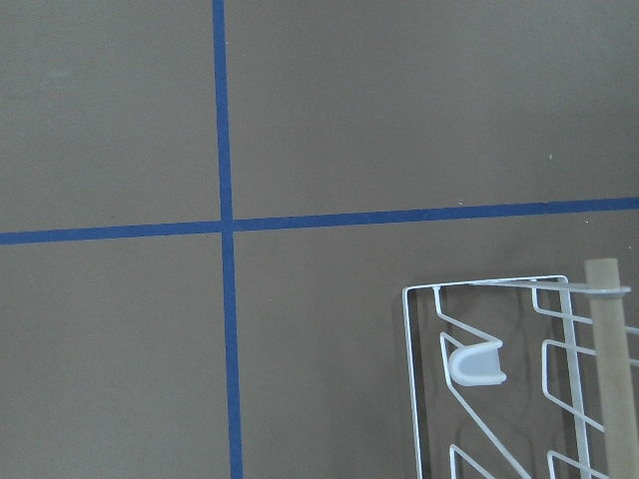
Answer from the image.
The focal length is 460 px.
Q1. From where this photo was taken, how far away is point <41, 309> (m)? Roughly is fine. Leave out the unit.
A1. 0.40

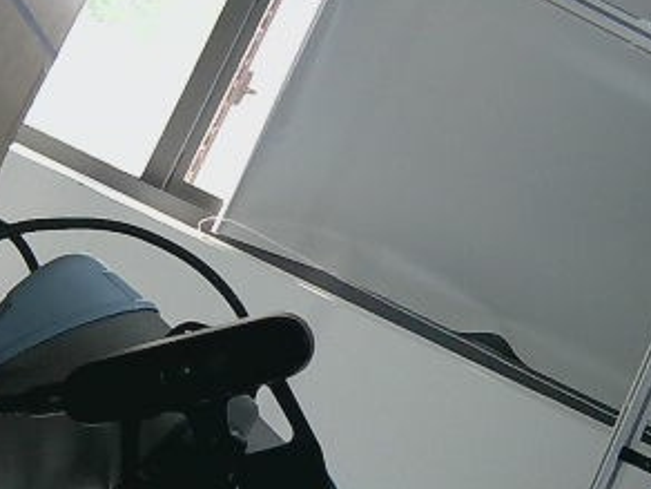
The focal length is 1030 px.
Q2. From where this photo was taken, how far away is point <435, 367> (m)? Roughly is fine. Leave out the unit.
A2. 2.58

